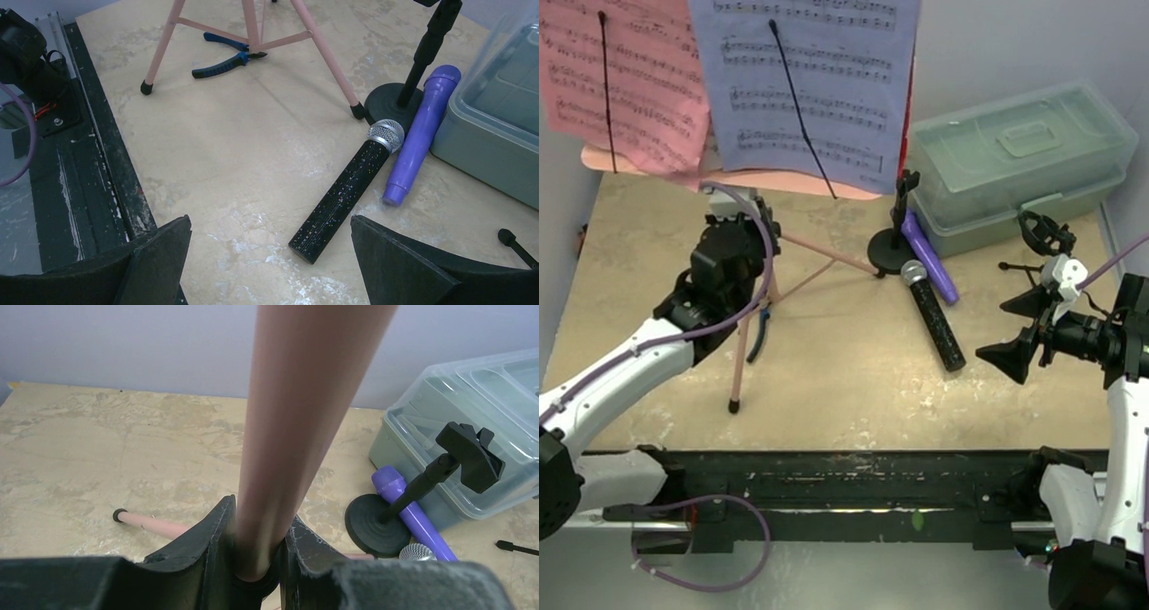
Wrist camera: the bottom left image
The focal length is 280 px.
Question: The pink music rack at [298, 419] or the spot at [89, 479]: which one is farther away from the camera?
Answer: spot at [89, 479]

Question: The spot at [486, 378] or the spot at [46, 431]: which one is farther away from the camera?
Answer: spot at [46, 431]

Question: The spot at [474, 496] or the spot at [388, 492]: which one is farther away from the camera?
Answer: spot at [388, 492]

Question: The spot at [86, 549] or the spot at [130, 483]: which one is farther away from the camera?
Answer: spot at [130, 483]

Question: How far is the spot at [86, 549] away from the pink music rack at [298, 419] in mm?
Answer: 428

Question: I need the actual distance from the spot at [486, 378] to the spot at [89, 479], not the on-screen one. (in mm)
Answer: 612

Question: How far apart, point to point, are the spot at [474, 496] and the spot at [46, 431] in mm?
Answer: 675

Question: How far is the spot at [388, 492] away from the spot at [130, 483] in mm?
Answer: 415

